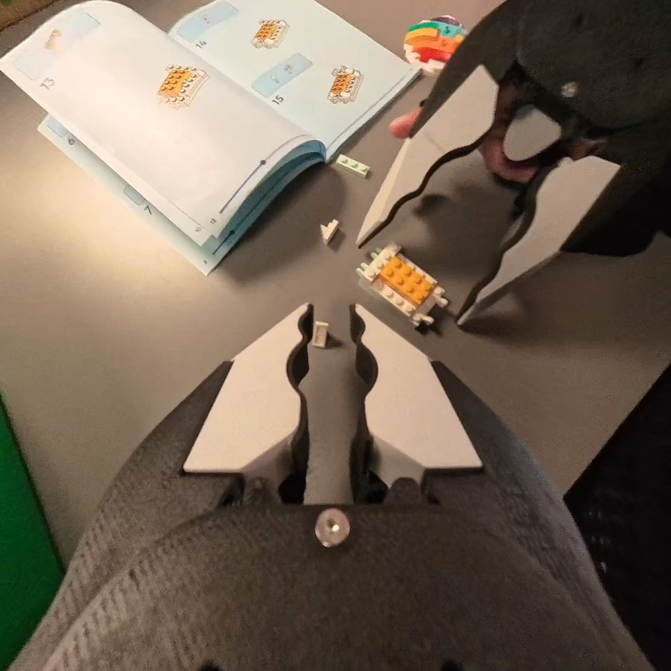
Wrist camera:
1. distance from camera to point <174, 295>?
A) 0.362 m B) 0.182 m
B
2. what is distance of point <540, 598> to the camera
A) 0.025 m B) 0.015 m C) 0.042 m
C
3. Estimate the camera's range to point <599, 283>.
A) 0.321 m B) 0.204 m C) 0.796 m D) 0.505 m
B
